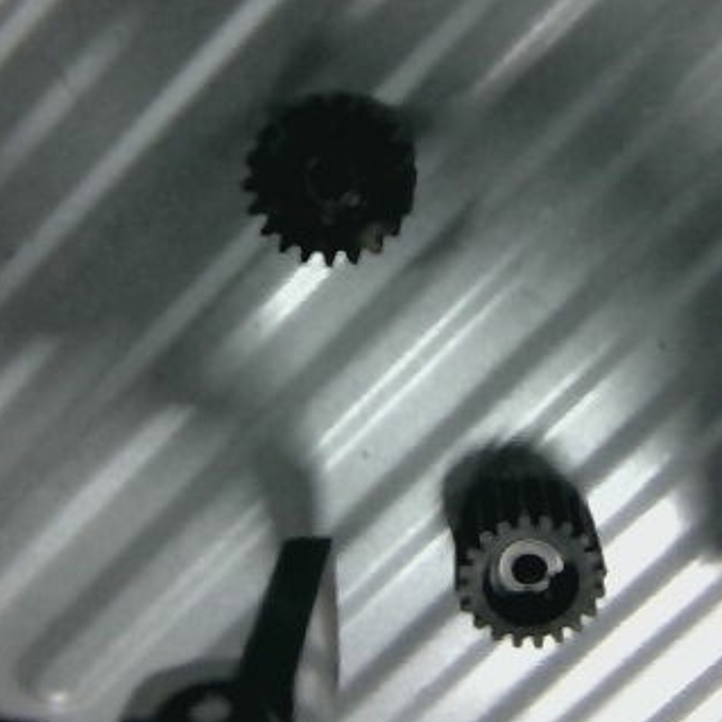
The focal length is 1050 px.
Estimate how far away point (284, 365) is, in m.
0.148
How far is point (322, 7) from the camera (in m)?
0.136
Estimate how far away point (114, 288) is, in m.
0.144
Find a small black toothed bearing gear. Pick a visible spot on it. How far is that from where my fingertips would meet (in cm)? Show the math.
Where the fingertips would meet: pixel (539, 589), depth ≈ 16.0 cm
Small black toothed bearing gear: pixel (333, 159), depth ≈ 13.2 cm
Ahead = object depth - fingertip depth = 13.2 - 16.0 = -2.8 cm
Right of the fingertips ≈ -2.8 cm
Down from the fingertips ≈ -6.4 cm
Total distance = sqrt(ahead^2 + right^2 + down^2) = sqrt((-2.8)^2 + (-2.8)^2 + (-6.4)^2) = 7.5 cm
